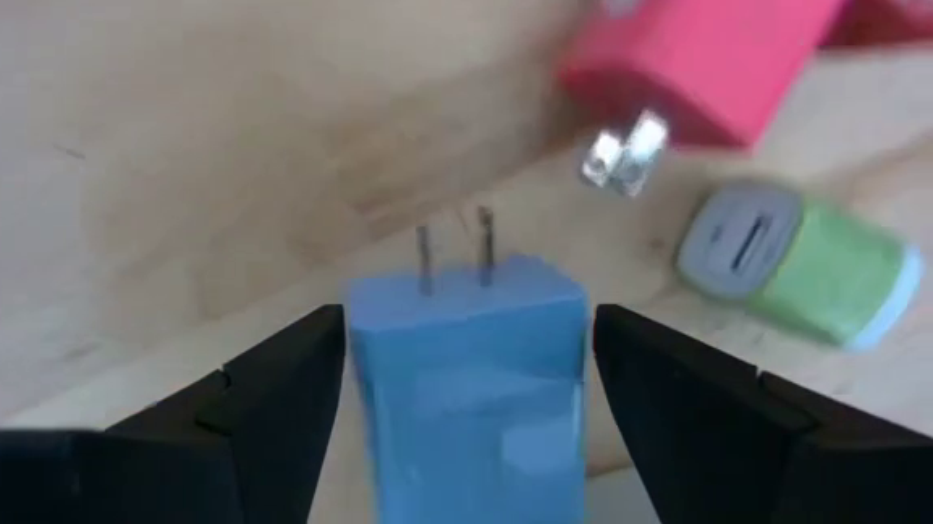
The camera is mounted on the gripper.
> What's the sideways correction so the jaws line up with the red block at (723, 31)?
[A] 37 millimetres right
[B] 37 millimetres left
A
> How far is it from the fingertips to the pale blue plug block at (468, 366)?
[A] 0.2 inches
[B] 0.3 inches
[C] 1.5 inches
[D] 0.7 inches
D
